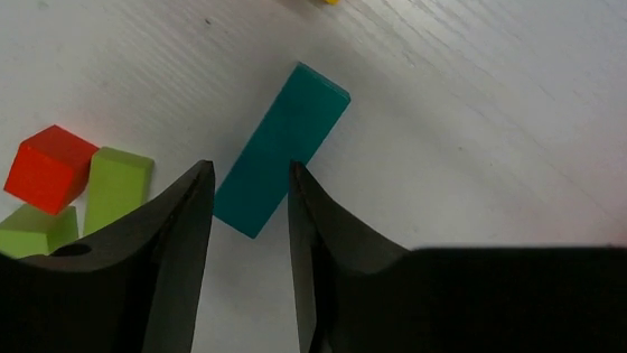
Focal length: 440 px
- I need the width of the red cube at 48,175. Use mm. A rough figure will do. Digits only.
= 30
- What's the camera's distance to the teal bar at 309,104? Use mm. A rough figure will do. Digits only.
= 173
